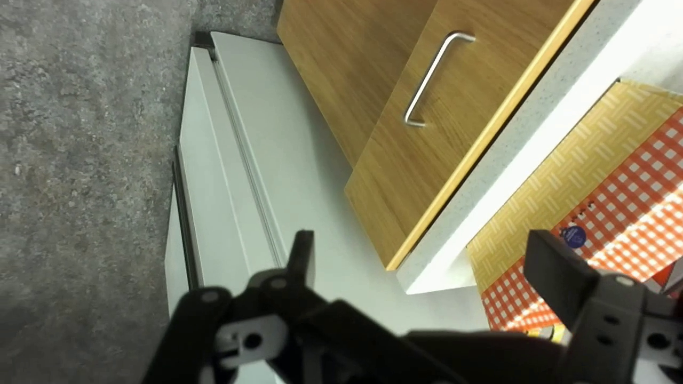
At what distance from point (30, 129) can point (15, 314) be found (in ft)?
2.972

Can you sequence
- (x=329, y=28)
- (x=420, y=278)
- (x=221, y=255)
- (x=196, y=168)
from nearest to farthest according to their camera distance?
1. (x=420, y=278)
2. (x=221, y=255)
3. (x=329, y=28)
4. (x=196, y=168)

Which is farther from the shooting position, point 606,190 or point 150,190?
point 150,190

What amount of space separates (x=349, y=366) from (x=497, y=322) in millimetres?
345

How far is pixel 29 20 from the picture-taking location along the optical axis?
36.24 inches

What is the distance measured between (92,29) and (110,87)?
0.525 feet

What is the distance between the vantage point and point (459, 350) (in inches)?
3.55

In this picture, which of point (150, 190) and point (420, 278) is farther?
point (150, 190)

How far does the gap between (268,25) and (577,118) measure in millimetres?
960

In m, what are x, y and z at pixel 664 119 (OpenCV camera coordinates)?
(0.232, -0.053, 0.282)

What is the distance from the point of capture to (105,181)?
1281mm

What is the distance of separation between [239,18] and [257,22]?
0.161 feet

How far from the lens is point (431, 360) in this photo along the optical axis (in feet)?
0.250

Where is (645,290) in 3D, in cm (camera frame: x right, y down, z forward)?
(8.7, 2.8, 11.2)

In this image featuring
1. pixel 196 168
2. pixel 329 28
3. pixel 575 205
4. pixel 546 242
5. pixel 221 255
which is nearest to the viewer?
pixel 546 242

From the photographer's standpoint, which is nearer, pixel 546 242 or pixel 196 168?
pixel 546 242

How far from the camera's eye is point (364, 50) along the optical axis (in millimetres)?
625

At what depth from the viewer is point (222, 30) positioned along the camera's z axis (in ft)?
3.516

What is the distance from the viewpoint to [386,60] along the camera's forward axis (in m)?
0.575

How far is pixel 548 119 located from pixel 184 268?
92.5 centimetres

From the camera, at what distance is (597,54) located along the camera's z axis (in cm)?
29.3

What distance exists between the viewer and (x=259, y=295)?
11.3 centimetres

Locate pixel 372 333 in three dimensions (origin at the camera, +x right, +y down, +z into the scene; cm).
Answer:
(0.7, 3.2, 8.7)
